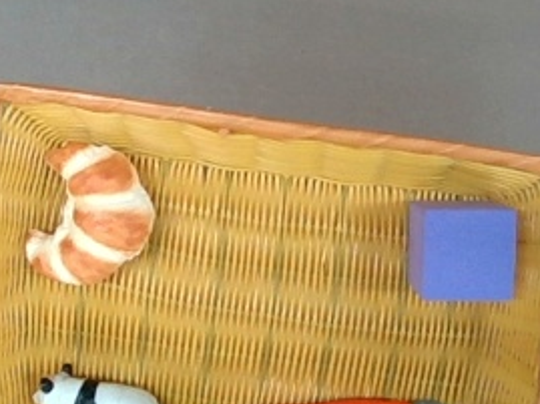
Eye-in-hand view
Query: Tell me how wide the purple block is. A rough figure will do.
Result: Maybe 3in.
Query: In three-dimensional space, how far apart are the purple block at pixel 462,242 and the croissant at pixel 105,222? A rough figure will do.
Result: About 9in.
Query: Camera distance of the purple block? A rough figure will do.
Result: It's about 20in away.
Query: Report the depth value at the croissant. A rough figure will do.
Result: 20in, roughly.
